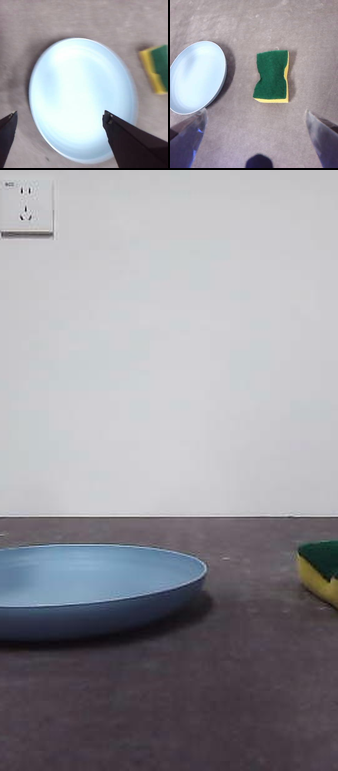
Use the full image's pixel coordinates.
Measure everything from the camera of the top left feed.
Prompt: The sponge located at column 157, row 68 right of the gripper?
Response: yes

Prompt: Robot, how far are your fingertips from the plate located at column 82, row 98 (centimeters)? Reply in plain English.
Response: Measured from the fingertips, the plate located at column 82, row 98 is 16.1 centimetres away.

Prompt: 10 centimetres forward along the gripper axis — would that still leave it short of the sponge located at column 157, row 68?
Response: yes

